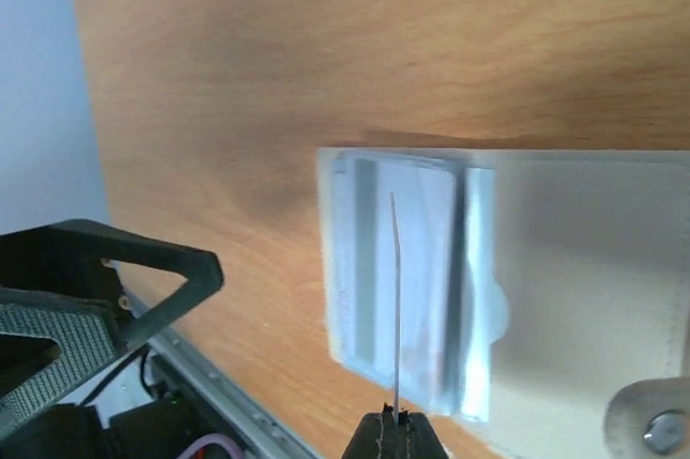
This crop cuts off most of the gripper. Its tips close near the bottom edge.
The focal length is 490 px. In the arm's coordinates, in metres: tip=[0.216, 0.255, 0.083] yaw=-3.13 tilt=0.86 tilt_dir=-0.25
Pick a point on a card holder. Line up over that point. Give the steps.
Card holder: at (583, 368)
Going straight down, the gripper lands at: (572, 342)
Gap right in the picture ≈ 0.004 m
Gap up in the picture ≈ -0.006 m
Picture right, in the arm's axes = (cos(yaw), sin(yaw)) = (cos(-3.13), sin(-3.13)) = (-1.000, -0.012)
Picture up, in the arm's axes = (-sin(yaw), cos(yaw)) = (0.012, -1.000)
Move = gap right · picture right + gap up · picture up = 0.004 · (-1.000, -0.012) + (-0.006) · (0.012, -1.000) = (-0.004, 0.006) m
Target = tip + move = (0.216, 0.255) + (-0.004, 0.006) = (0.212, 0.261) m
Length of the move = √((-0.004)² + 0.006²) = 0.007 m
Lined up before moving (within 0.02 m)? 0.007 < 0.02, so yes
